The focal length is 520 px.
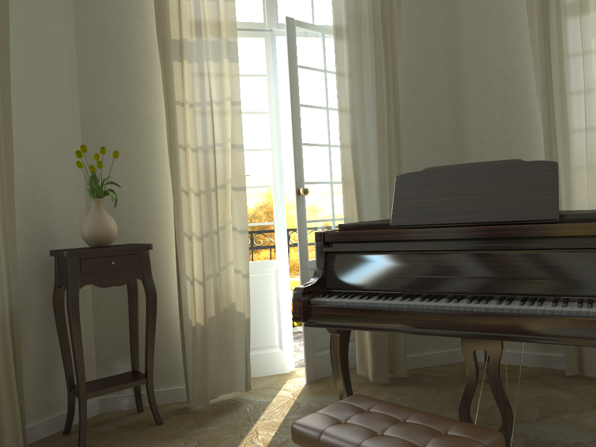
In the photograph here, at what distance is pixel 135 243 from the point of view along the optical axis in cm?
338

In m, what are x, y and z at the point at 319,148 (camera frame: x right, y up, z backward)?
(0.16, 0.58, -3.96)

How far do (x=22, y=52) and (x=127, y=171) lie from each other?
0.93 metres

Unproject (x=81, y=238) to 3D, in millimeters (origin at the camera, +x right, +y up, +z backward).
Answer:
(-1422, -101, -3384)

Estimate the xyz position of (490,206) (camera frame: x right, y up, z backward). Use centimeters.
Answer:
(84, 7, -224)

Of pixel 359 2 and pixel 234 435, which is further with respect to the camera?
pixel 359 2

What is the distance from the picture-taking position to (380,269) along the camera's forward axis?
2.42 m

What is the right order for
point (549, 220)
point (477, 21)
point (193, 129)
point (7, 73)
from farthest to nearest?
point (477, 21)
point (193, 129)
point (7, 73)
point (549, 220)

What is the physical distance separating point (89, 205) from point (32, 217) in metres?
0.40

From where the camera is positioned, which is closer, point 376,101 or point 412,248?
point 412,248

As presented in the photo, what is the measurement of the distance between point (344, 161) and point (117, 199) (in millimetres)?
1587

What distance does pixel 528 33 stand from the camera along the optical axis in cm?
383

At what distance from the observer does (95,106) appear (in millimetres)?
3439

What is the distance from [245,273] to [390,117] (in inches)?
60.8

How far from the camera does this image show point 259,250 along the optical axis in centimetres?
404

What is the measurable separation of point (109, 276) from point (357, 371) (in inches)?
72.7

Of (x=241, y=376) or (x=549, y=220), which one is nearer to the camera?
(x=549, y=220)

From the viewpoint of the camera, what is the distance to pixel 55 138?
3.25 metres

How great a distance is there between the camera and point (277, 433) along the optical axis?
2955 millimetres

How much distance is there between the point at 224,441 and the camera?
2896mm

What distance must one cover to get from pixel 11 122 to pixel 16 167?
1.07 feet

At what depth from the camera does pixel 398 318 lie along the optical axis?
2.17 m

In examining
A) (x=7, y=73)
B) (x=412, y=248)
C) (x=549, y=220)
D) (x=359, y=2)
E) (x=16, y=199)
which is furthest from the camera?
(x=359, y=2)
